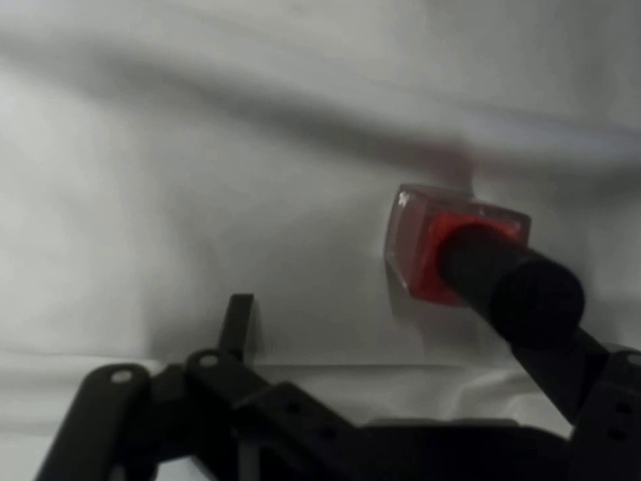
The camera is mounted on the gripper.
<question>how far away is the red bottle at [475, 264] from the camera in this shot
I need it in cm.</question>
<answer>Around 10 centimeters.</answer>
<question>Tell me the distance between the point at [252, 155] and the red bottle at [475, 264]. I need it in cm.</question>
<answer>Around 8 centimeters.</answer>
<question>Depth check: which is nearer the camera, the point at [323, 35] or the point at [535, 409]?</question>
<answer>The point at [323, 35].</answer>
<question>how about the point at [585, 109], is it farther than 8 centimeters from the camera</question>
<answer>Yes.</answer>
